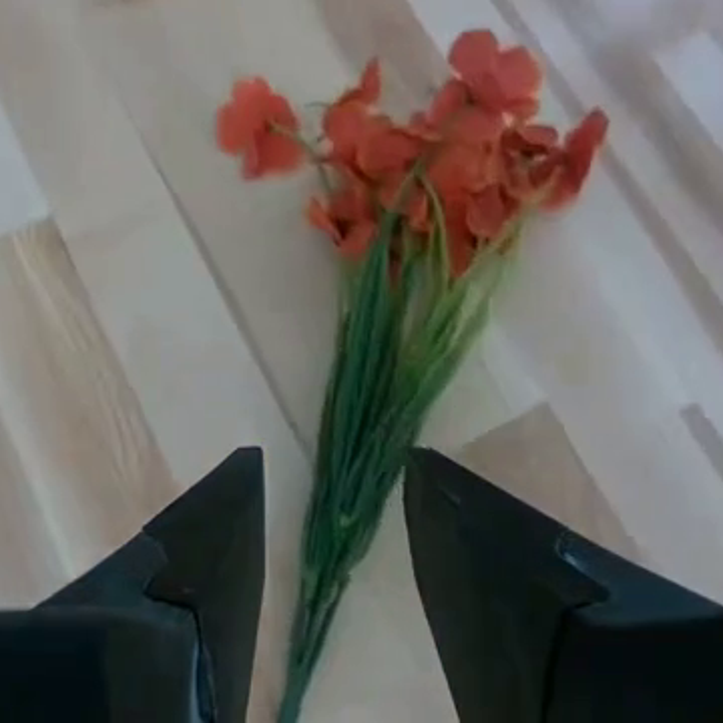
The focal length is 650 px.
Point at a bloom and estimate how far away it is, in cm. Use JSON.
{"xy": [258, 123], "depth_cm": 25.8}
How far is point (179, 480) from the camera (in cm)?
22.2
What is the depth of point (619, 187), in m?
0.27
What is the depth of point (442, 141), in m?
0.21
